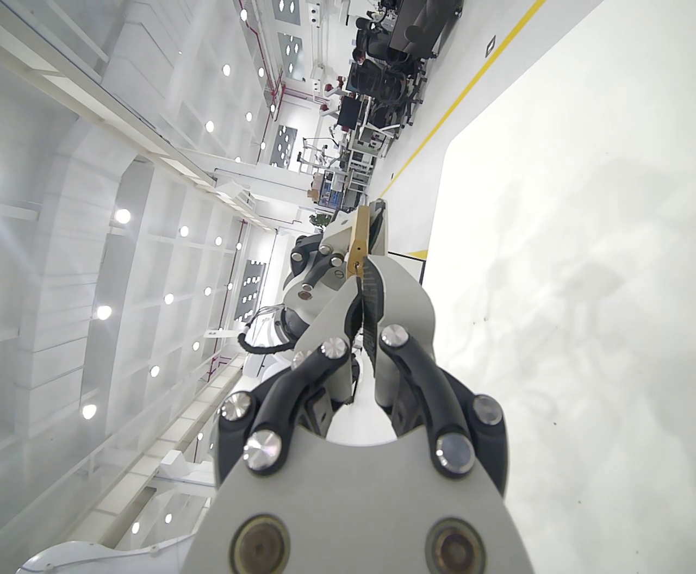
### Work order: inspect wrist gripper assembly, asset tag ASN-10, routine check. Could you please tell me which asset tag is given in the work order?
The asset tag in the work order is ASN-10.

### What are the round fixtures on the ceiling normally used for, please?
Lighting the room

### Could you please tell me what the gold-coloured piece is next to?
The tips of the gripper jaws

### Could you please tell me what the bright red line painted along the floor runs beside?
The long floor line is yellow, not red.

### please estimate depth for the point @ column 355, row 265
I need it in meters. Tell me briefly.
About 0.16 meters.

### whether the point @ column 360, row 239 is farther from the viewer than the spot at column 220, row 294
(yes/no)
no

### Is it the spot at column 520, row 340 or the spot at column 144, row 374 that's farther from the camera? Tell me briefly.
My answer is the spot at column 144, row 374.

